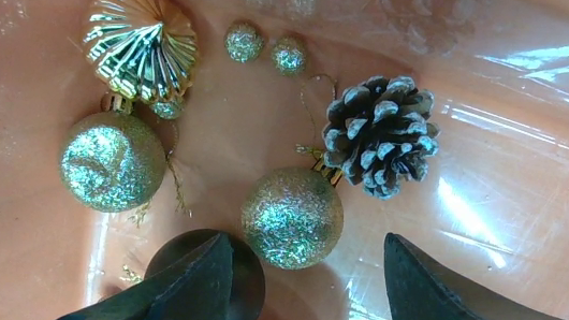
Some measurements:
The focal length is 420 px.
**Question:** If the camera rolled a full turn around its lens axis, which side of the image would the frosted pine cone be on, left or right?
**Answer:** right

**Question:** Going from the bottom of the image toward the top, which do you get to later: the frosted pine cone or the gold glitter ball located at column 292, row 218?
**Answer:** the frosted pine cone

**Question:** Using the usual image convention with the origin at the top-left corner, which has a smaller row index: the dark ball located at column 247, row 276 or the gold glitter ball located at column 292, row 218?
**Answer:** the gold glitter ball

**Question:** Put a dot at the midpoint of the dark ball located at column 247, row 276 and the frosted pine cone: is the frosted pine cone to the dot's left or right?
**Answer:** right

